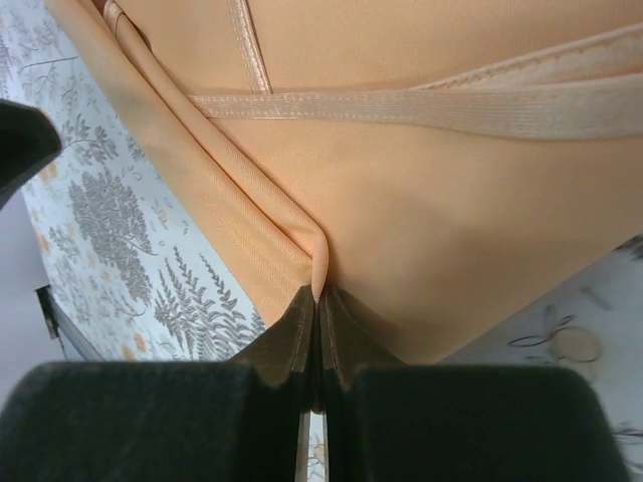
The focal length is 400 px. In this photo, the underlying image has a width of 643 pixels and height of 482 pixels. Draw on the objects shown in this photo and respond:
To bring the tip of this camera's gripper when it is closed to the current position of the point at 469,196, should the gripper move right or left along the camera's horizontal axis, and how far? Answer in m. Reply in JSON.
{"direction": "right", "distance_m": 0.040}

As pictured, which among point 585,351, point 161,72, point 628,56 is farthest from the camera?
point 161,72

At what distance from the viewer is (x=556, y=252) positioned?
0.09 metres

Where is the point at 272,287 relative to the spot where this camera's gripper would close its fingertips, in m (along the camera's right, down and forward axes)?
(-0.019, -0.002, 0.013)

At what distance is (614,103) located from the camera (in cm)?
7.6

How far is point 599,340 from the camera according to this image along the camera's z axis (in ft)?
0.31

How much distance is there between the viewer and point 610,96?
76 millimetres

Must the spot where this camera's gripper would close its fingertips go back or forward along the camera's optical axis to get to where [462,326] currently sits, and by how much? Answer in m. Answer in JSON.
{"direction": "back", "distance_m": 0.033}

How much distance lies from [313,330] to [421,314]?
4.0 centimetres

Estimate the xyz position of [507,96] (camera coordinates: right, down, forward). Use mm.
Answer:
(42, -33, 88)

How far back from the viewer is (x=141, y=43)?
17.6cm

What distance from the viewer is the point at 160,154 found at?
185 mm

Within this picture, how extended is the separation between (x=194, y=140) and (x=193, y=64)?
3.0cm

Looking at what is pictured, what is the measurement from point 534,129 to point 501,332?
0.183 feet

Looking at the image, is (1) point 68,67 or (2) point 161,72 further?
(1) point 68,67

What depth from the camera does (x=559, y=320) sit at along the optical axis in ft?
0.32

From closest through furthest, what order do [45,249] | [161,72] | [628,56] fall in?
[628,56], [161,72], [45,249]

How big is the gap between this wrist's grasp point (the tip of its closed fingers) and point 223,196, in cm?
5.8

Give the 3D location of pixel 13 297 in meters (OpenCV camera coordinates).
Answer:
(-0.449, 0.076, 0.568)

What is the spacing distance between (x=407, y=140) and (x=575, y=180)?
0.04 meters

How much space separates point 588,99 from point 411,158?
0.142 ft

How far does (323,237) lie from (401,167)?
0.04 metres

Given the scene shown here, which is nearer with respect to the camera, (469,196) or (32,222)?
(469,196)

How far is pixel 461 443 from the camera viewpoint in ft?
0.10

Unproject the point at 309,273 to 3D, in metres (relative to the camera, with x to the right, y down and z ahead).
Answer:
(-0.004, 0.010, 0.146)

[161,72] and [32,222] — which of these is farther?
[32,222]

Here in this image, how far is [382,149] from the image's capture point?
0.12m
